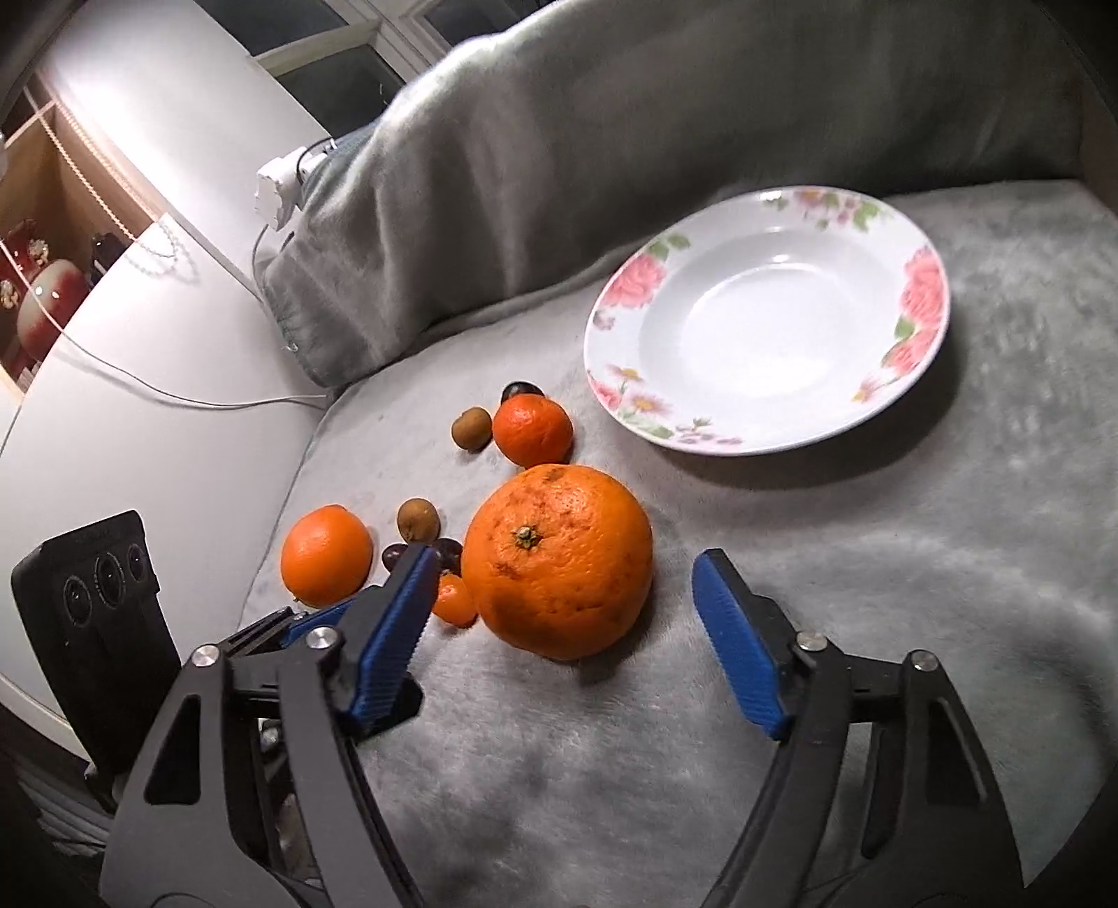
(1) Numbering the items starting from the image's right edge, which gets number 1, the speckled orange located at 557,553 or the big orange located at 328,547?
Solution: the speckled orange
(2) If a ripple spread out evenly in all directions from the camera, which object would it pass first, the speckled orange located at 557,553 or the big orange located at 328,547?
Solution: the speckled orange
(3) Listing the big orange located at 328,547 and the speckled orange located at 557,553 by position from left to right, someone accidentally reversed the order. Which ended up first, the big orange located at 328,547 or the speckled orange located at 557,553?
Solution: the speckled orange
